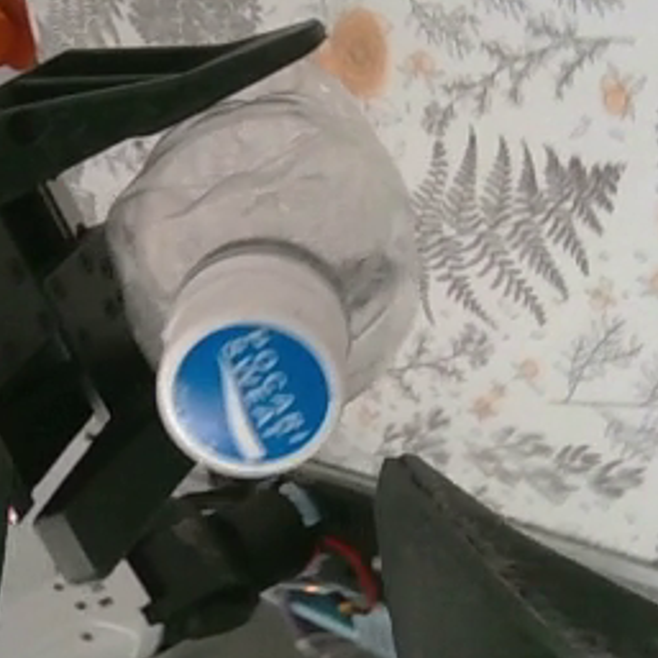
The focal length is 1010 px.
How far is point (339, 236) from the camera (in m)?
0.190
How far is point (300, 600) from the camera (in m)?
0.738
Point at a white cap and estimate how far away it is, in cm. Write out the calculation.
Location: (257, 339)
Edge pixels: (240, 474), (266, 253)
Size in the image = √((266 − 240)² + (474 − 253)²) = 223 px
Physical size ≈ 3.6 cm
Depth = focal length × physical size / size in the image = 1010 × 3.6 / 223 = 16.3 cm
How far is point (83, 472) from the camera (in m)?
0.237
